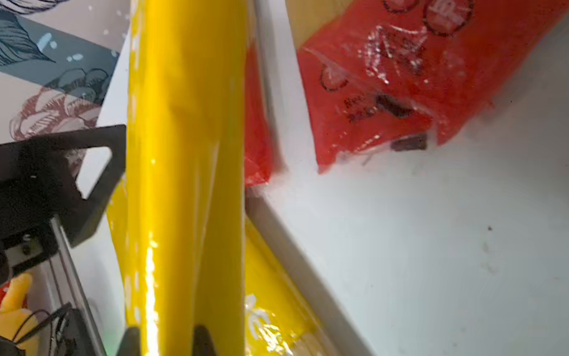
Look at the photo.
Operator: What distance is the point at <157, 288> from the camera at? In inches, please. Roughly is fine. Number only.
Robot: 3
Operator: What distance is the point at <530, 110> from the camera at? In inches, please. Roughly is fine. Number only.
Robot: 9
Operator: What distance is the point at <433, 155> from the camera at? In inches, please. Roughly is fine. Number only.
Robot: 10
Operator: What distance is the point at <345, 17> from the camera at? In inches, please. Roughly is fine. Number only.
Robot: 10
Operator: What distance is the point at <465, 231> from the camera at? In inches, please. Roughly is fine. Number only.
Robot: 9
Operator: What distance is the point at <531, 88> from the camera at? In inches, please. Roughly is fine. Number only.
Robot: 9
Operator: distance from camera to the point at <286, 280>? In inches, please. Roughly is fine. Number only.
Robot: 11
